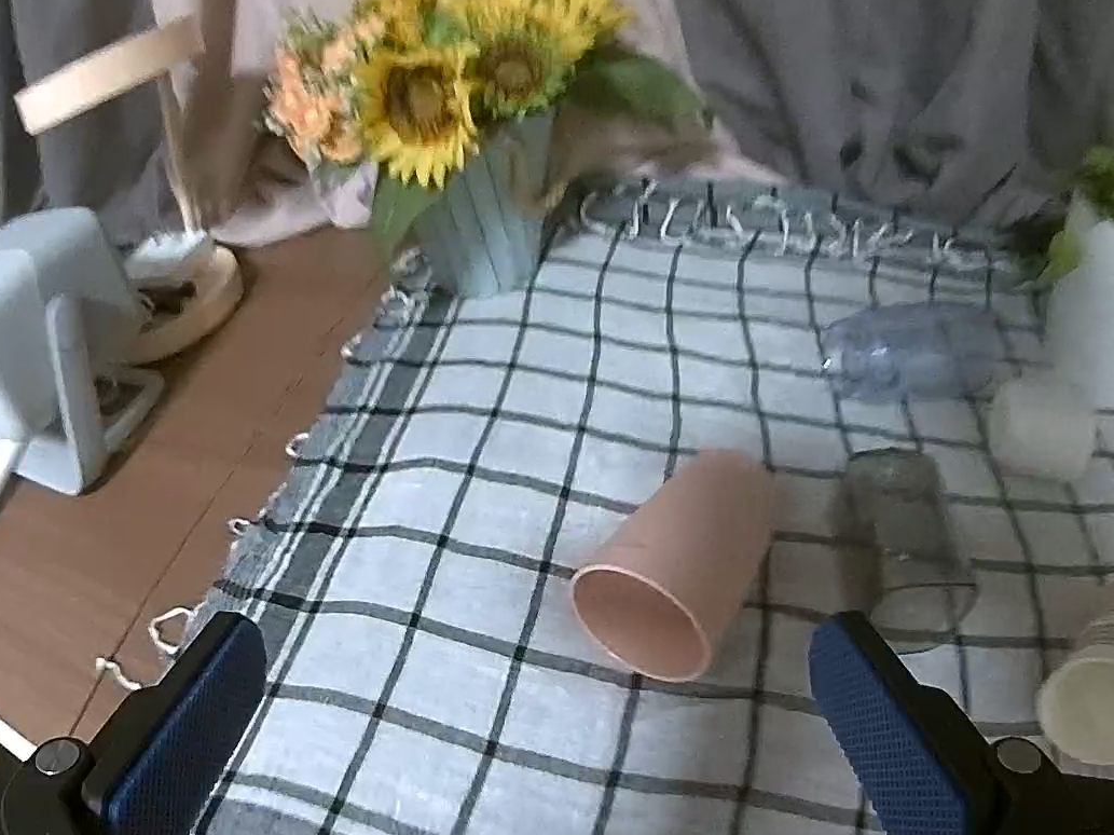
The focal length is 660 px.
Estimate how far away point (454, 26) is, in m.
0.373
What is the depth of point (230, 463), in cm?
44.5
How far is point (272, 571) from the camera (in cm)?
36.7
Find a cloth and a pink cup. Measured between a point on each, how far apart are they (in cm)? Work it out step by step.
Cloth: at (445, 779), depth ≈ 27.5 cm
Pink cup: at (691, 603), depth ≈ 26.4 cm
Gap across the image ≈ 13.9 cm
Depth gap = 27.5 - 26.4 = 1.1 cm
Straight-line distance = √(gap across the image² + depth gap²) = √(13.9² + 1.1²) = 13.9 cm
